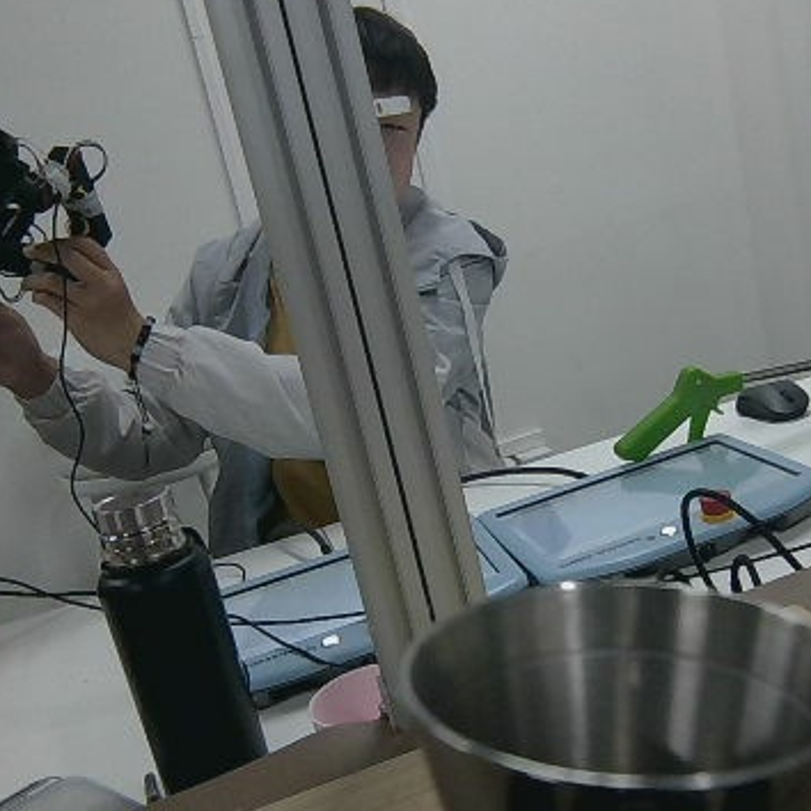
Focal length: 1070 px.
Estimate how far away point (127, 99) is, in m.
2.225
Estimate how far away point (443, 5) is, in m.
2.406
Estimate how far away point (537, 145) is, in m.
2.548
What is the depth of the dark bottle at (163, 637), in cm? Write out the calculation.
Physical size ≈ 6.7 cm
Edge pixels: (120, 652), (226, 616)
Apparent size = √((226 - 120)² + (652 - 616)²) = 112 px
Distance from the camera = focal length · physical size / apparent size = 1070 · 6.7 / 112 = 64.0 cm
